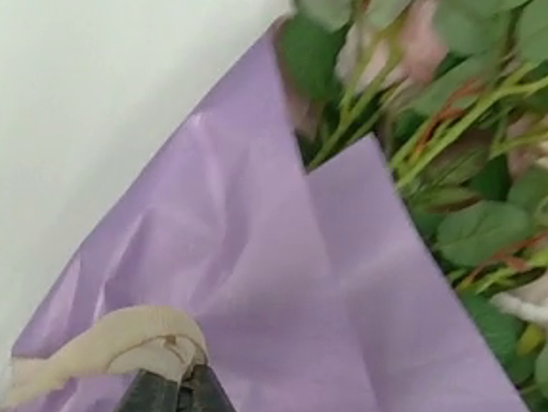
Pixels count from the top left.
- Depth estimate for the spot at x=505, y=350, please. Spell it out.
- thirty-one centimetres
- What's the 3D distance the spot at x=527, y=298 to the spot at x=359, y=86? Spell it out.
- twelve centimetres
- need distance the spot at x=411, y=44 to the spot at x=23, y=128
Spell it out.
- nineteen centimetres
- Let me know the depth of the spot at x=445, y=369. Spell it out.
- thirty-one centimetres
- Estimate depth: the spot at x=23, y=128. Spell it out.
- thirty-seven centimetres
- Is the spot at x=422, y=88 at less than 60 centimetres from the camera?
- yes
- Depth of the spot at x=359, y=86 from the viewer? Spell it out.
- thirty-six centimetres
